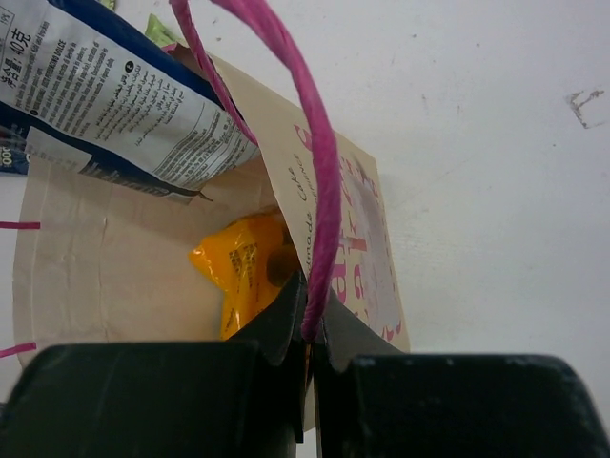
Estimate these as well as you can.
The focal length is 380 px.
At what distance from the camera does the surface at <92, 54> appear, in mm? Depth: 129 mm.
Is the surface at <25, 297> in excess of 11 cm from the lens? Yes.
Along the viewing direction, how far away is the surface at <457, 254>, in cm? Estimated at 41.7 cm.
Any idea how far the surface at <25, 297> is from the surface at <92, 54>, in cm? approx 18.2 cm
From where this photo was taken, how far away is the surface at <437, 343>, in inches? The surface at <437, 343> sits about 16.0 in away.
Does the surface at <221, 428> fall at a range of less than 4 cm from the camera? Yes.
